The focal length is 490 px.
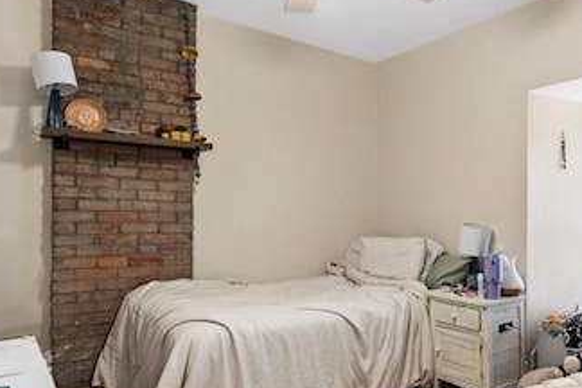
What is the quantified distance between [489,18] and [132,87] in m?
2.57

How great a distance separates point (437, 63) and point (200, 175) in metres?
2.08

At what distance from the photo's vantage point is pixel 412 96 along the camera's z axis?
4.16 meters

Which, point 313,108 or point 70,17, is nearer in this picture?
point 70,17

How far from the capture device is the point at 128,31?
3.63 m

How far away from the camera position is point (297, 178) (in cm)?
425

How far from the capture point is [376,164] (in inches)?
182

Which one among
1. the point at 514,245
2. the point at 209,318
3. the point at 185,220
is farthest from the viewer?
the point at 185,220

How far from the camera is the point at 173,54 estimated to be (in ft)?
12.4

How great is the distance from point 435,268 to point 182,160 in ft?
6.65

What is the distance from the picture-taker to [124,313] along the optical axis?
10.9 ft

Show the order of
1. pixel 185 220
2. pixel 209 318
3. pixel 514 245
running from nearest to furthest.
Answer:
pixel 209 318, pixel 514 245, pixel 185 220

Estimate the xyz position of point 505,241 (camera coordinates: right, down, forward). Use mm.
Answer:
(1509, 332, 3181)

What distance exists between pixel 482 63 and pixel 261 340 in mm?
2478

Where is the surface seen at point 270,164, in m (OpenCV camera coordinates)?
(-0.13, -0.24, 4.14)

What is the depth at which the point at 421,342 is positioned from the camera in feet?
10.1

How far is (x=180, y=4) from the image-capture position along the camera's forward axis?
3.79 meters

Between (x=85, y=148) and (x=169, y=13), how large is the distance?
114 centimetres

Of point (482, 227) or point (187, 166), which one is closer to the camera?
point (482, 227)

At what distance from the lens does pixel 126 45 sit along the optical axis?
11.9 feet

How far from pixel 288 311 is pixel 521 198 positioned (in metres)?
1.72

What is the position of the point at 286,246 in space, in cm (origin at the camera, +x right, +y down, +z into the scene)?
(-1, 45, 417)
